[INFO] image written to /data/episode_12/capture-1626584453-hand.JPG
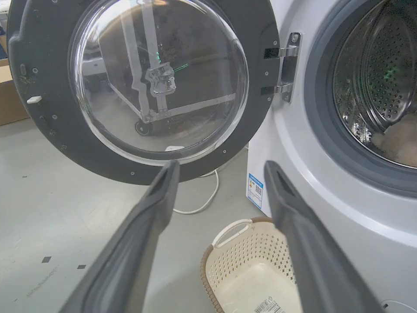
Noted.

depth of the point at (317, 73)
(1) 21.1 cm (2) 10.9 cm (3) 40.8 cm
3
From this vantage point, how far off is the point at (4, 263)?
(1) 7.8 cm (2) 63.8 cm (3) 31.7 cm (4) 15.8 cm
2
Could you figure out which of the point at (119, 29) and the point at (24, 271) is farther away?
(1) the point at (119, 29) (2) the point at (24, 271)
2
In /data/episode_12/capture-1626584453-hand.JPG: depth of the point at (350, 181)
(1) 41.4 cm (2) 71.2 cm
1
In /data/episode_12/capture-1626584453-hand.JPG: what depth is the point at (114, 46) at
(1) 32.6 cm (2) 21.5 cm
1
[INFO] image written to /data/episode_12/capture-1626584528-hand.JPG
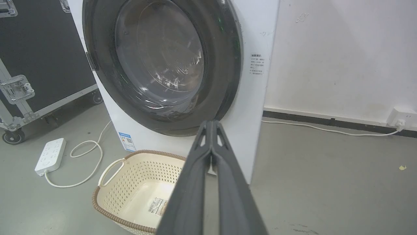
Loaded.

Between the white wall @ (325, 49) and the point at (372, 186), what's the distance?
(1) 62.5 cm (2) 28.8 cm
1
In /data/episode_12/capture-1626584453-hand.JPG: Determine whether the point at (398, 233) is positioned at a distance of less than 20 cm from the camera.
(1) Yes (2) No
2
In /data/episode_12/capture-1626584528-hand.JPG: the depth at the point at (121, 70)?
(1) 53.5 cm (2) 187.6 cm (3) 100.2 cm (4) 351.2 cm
1
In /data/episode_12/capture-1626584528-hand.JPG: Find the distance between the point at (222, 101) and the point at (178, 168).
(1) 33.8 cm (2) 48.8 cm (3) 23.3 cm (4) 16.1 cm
1
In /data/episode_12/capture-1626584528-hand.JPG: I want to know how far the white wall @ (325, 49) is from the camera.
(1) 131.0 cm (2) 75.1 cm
2
